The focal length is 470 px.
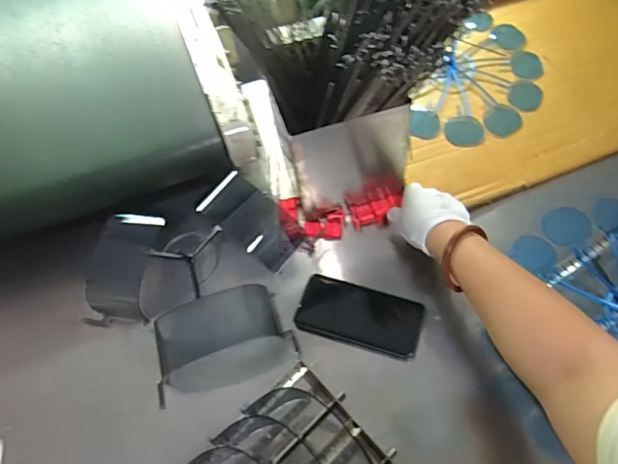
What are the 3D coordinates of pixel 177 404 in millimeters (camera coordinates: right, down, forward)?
(-156, 209, 601)

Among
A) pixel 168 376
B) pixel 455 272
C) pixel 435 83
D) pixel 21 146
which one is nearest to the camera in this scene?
pixel 455 272

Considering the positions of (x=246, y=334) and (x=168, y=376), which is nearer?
(x=168, y=376)

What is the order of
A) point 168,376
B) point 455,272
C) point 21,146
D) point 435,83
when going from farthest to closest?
point 435,83
point 21,146
point 168,376
point 455,272

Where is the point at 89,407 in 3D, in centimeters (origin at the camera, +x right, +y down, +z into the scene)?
(-26.2, 21.3, 61.3)

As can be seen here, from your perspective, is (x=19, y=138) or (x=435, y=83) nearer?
(x=19, y=138)

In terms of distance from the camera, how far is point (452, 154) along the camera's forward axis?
70.8cm

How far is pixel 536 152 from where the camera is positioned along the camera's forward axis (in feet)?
2.268

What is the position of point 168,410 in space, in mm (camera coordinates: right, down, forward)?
(-165, 215, 597)

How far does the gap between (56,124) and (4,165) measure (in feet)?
0.273

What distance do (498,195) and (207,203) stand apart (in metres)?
0.422

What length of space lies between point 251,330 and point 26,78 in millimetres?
469

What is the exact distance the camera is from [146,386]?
2.019 feet

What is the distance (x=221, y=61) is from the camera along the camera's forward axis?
0.679m

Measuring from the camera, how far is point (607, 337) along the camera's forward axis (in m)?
0.361

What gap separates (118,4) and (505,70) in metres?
0.634

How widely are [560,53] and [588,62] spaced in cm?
5.9

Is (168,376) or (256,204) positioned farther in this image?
(256,204)

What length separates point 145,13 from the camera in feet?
2.378

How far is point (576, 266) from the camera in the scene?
1.800ft

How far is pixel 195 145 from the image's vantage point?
66.0 cm

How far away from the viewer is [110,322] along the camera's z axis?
668 millimetres

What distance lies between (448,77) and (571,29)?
0.884ft
